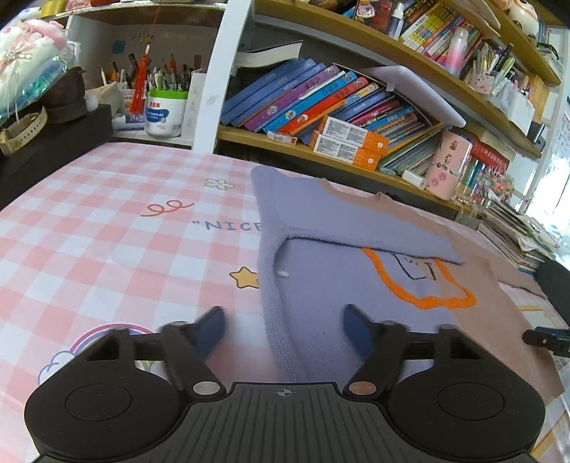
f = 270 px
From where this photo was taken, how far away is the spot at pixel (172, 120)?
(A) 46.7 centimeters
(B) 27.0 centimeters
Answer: A
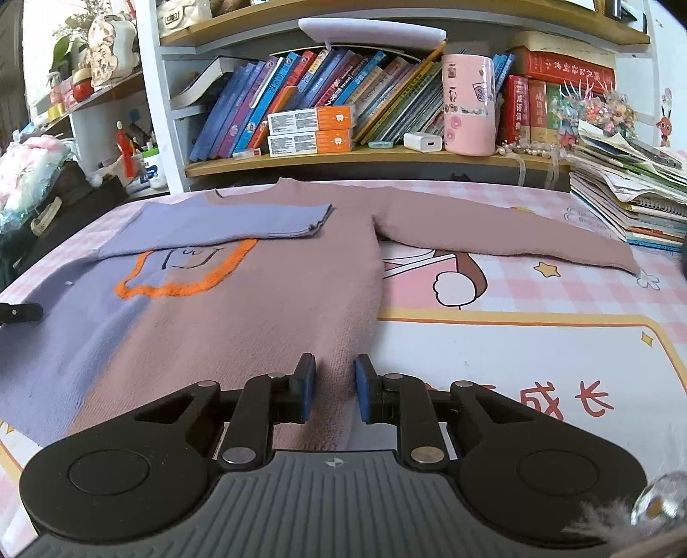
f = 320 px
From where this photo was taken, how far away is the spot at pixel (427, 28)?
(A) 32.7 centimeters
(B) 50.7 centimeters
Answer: A
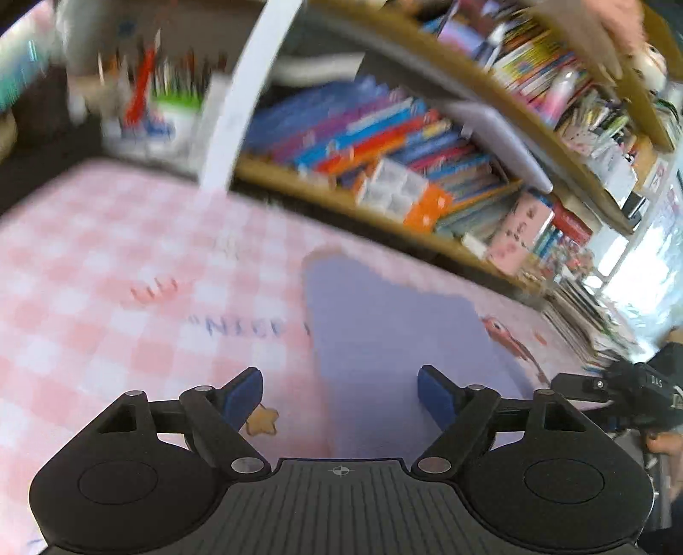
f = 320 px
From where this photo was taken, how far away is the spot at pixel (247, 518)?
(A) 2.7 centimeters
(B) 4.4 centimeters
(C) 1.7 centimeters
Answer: B
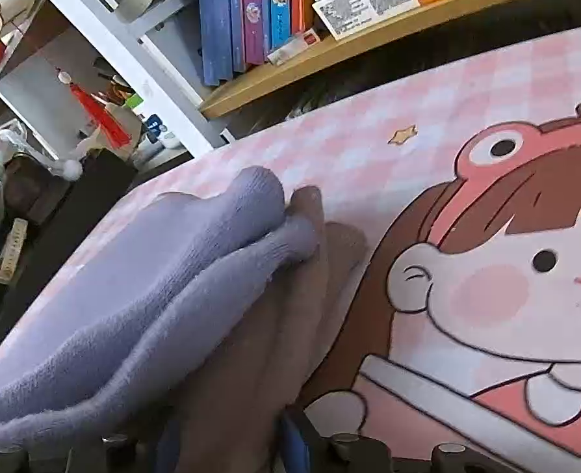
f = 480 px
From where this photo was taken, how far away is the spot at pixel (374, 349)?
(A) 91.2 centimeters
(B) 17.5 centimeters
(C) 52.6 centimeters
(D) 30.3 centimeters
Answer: B
